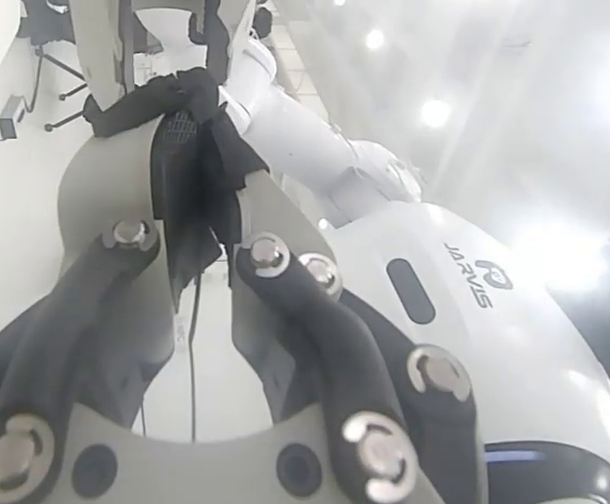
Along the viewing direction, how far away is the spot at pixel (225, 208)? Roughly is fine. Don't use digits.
four inches
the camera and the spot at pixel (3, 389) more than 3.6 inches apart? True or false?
false
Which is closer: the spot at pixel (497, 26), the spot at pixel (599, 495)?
the spot at pixel (599, 495)
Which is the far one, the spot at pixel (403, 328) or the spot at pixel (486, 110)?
the spot at pixel (486, 110)
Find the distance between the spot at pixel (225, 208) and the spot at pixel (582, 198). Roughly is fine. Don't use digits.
one hundred ninety-eight inches
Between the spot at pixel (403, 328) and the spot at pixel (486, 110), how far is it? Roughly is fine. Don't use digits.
one hundred ninety-seven inches
